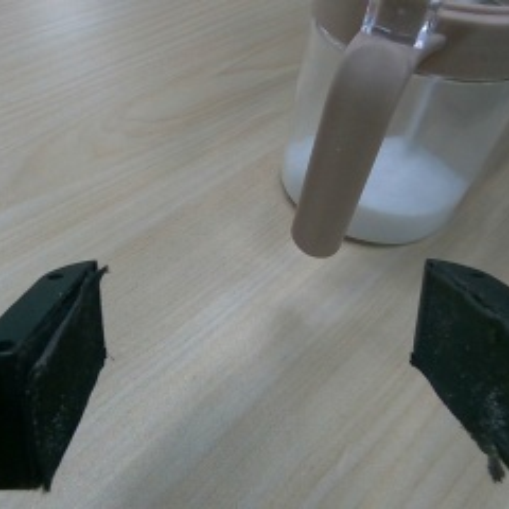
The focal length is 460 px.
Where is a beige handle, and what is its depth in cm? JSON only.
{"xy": [378, 62], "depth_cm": 11.4}
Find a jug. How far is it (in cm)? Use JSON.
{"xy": [448, 49], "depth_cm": 12.4}
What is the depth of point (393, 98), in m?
0.116
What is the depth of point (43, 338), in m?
0.073
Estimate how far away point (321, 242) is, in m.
0.151
